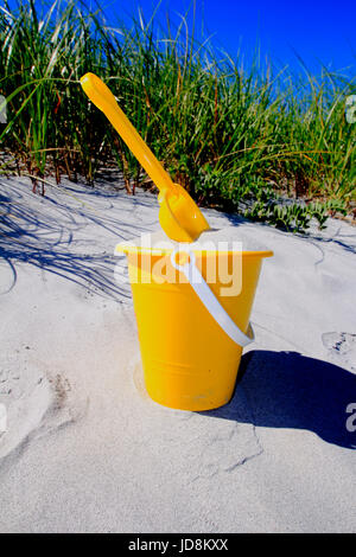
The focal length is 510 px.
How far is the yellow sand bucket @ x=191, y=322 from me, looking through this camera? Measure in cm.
58.5 cm.
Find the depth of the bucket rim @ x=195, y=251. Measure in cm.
54.5 cm.
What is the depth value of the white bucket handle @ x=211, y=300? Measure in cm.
55.1 cm.
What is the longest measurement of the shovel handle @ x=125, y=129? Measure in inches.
6.2 in.
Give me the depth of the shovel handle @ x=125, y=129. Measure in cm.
57.2 cm.
